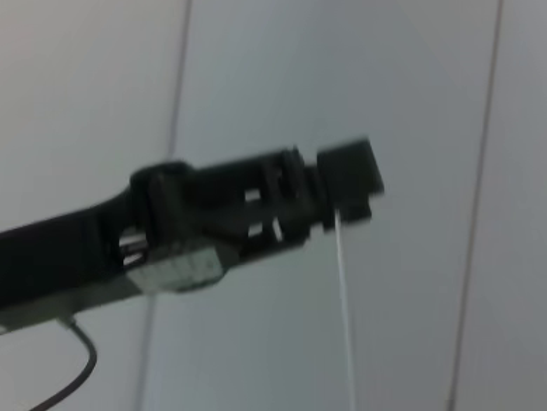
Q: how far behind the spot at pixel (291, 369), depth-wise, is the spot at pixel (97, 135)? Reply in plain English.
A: Looks like 17.7 centimeters.
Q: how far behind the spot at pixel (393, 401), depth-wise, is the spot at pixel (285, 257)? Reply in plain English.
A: Looks like 12.6 centimeters.
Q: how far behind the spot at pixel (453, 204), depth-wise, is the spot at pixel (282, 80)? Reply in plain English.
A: Looks like 18.1 centimeters.
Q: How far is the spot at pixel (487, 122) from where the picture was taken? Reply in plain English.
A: Approximately 64.2 centimeters.
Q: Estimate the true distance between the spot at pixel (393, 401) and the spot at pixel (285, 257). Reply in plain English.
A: Around 18.0 centimeters, point to point.
